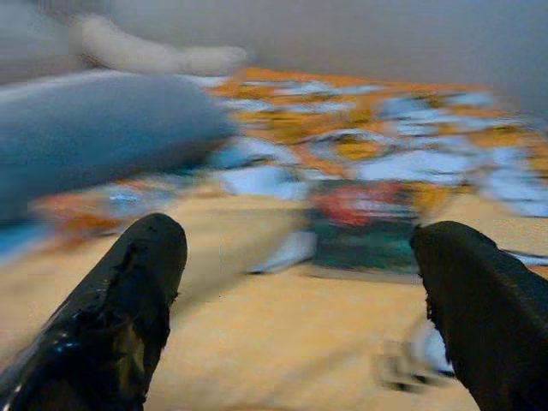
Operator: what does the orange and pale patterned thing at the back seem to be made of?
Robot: it looks like it's made of fabric, though it's blurry.
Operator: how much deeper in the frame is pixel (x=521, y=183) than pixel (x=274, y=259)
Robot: 0.146 meters
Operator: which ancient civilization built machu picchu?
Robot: the inca
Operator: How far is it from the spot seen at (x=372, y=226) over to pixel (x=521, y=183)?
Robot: 0.285 meters
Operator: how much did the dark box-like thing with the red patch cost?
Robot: i can't tell its price from the photo.
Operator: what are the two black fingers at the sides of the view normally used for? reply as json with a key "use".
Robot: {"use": "gripping and picking up objects"}
